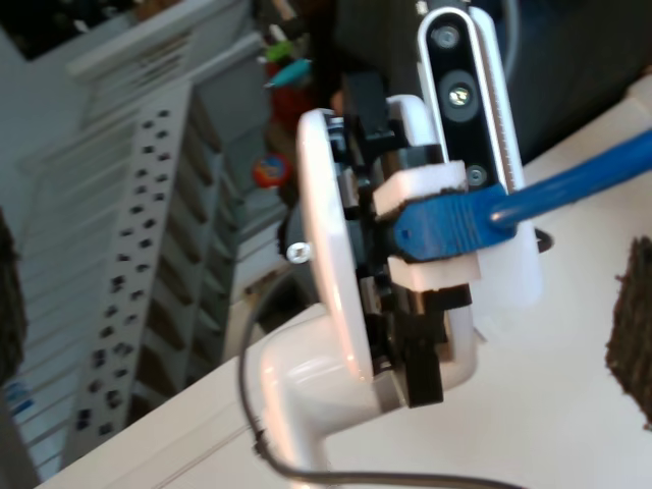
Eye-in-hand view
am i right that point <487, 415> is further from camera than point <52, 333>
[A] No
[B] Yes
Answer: [A] No
